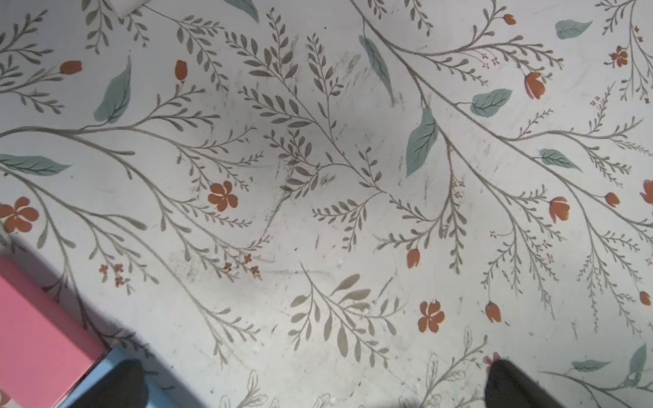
what is distance between the surface at (107,133) and the surface at (474,382)
Give it in cm. Format: JSON
=> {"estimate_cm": 22.8}
what is distance between the surface at (176,277) and the surface at (78,158)
Give it in cm. Format: JSON
=> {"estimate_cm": 7.0}
what is distance between the surface at (399,359) and the surface at (460,268)
Give it in cm. Format: JSON
=> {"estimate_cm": 5.8}
What's the depth of the surface at (474,382) in this frame in cm? Format: JSON
=> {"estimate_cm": 21.0}
Determine whether the surface at (245,7) is located at a distance greater than 10 cm from the camera. Format: JSON
=> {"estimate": true}
Which has the larger depth value, the surface at (107,133) or the surface at (399,359)? Format: JSON
=> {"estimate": "surface at (399,359)"}
